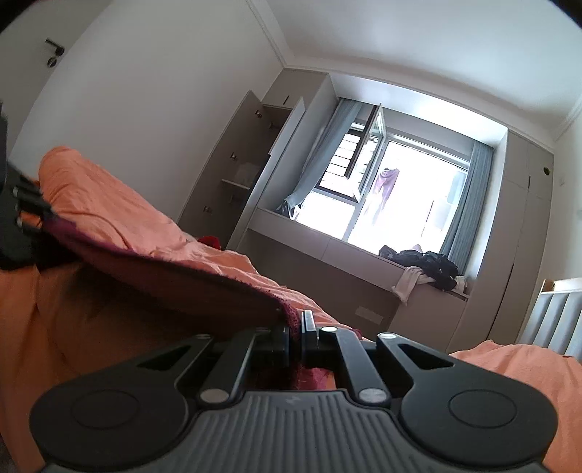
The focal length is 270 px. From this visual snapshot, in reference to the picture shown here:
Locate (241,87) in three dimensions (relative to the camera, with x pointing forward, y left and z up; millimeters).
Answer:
(2175, 498, 1597)

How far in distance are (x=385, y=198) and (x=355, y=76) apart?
1.351 meters

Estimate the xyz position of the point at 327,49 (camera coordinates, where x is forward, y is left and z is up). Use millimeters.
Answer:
(2171, -343, 2119)

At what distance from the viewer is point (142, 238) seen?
2.152 ft

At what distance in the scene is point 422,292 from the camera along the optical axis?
1758 millimetres

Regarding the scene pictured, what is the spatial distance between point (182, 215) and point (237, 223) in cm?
60.3

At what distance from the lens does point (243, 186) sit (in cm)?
251.8

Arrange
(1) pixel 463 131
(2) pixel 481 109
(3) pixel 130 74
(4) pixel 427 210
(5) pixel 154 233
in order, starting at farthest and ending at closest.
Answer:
(4) pixel 427 210 > (1) pixel 463 131 > (2) pixel 481 109 > (3) pixel 130 74 > (5) pixel 154 233

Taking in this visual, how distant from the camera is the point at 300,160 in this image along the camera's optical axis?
2605 millimetres

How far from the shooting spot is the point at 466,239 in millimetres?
2098

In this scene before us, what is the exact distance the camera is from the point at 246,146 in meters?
2.599

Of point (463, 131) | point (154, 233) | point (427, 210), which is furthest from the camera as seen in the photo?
point (427, 210)

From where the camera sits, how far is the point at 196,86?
1.770m

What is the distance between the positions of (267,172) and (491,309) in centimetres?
209.3

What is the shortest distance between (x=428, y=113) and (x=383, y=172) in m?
0.888

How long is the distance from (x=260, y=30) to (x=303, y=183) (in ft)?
5.488

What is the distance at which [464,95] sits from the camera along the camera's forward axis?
1.809 metres

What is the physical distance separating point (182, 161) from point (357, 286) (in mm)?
1908

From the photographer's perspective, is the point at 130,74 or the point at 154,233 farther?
the point at 130,74

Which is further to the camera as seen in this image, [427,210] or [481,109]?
[427,210]

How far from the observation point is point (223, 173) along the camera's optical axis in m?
2.511

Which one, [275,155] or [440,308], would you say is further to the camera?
[275,155]

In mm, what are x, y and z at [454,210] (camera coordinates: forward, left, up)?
(2389, -1643, 462)
